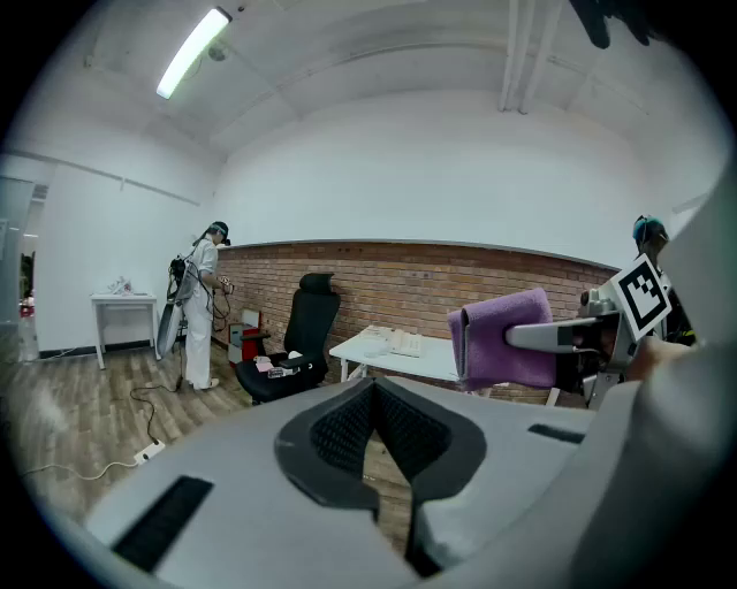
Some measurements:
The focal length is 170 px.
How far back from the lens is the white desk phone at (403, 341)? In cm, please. 93 cm
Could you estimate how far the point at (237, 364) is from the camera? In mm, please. 1033 mm
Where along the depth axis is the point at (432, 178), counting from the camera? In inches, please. 43 in
